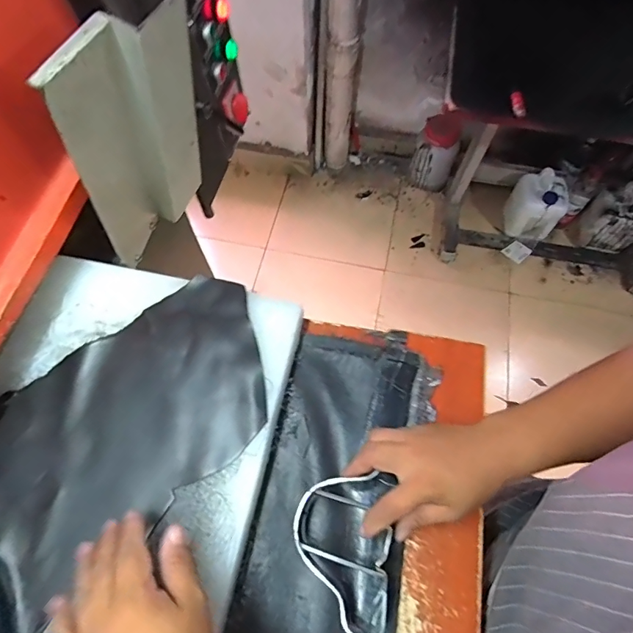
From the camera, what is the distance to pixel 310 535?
1.357 feet

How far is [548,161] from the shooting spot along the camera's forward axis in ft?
5.708

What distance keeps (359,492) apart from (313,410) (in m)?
0.095

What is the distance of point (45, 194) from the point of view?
17.43 inches

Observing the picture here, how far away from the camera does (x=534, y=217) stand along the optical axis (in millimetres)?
1558

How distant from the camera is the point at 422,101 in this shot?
1674mm

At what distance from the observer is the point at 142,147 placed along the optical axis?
1.542ft

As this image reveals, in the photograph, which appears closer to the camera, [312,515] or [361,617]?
[361,617]

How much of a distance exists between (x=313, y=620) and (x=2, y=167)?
50.6 cm

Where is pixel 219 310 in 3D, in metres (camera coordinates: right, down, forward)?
(-0.109, -0.006, 0.473)

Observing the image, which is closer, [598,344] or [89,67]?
[89,67]

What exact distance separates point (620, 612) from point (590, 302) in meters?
1.609

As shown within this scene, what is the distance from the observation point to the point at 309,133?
1.700 m

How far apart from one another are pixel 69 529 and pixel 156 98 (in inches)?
16.77

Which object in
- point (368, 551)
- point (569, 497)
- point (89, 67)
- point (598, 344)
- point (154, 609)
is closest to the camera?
point (569, 497)

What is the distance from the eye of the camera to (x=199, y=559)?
1.238ft

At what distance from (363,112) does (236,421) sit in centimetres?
170.6

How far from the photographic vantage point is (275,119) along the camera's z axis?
5.350 ft

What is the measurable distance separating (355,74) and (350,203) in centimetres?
49.4

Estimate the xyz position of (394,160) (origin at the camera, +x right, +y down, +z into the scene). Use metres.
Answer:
(0.361, -0.719, 1.909)

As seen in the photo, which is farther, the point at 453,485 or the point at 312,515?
the point at 312,515

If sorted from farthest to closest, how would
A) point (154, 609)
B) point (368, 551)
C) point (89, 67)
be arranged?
point (368, 551)
point (89, 67)
point (154, 609)

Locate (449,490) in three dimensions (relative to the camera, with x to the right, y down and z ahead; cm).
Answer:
(11.3, 14.7, 35.5)
